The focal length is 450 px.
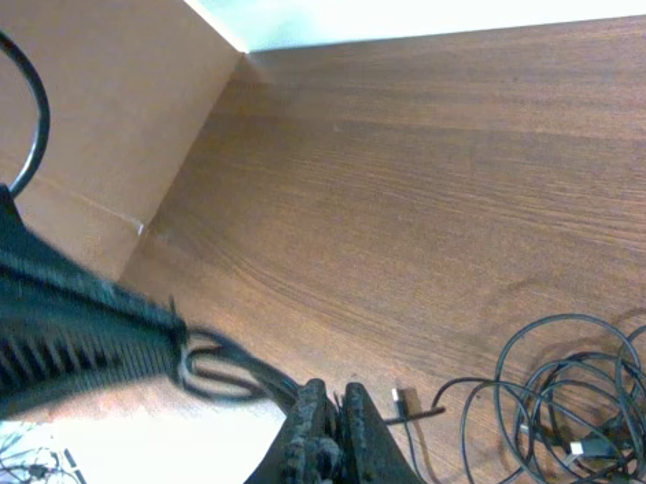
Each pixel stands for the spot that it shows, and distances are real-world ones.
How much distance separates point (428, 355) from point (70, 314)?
37.1cm

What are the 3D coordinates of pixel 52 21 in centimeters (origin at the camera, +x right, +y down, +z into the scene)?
(-41.9, -34.4, 70.3)

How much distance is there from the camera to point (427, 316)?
45.2cm

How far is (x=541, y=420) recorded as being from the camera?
35.3 centimetres

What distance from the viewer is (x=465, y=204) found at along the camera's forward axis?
1.561 ft

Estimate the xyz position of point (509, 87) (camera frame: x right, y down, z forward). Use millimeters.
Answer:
(215, -178, 501)

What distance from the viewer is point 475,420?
387mm

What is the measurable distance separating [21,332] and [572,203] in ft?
1.413

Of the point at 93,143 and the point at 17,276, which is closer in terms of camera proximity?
the point at 17,276

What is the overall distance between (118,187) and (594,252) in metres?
0.766

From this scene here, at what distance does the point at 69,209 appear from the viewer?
0.781 meters

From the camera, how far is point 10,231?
0.436 ft

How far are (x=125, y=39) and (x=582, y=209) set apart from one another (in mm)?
763

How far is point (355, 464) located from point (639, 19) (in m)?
0.556

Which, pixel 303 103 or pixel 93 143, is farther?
pixel 93 143

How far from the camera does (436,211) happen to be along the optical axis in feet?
1.623

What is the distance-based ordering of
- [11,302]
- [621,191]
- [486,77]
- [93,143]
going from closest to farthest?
[11,302], [621,191], [486,77], [93,143]

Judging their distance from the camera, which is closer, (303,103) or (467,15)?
(467,15)

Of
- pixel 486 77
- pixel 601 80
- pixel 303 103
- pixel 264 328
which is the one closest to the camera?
pixel 601 80

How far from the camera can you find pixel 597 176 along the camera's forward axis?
0.402 m

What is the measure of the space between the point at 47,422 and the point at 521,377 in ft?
2.736

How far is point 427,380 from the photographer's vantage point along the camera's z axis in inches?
16.80

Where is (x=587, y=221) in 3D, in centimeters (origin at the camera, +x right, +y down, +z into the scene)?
(24.1, -1.9, 39.2)
